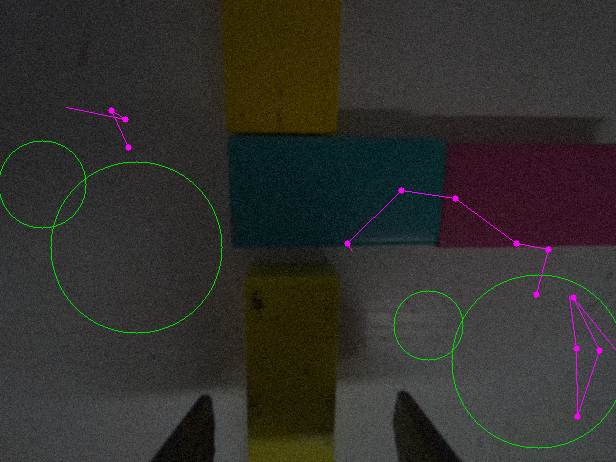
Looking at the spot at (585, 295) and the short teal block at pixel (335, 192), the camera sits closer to the short teal block at pixel (335, 192).
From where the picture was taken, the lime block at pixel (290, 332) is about 9.4 cm away.
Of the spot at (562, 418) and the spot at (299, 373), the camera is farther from the spot at (562, 418).
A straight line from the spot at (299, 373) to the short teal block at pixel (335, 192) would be 5.3 cm long.
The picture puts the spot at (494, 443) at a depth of 12.4 cm.
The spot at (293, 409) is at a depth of 9.8 cm.
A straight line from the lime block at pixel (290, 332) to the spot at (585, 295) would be 10.4 cm long.
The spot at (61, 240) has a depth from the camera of 9.6 cm.
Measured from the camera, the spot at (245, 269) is 10.4 cm away.
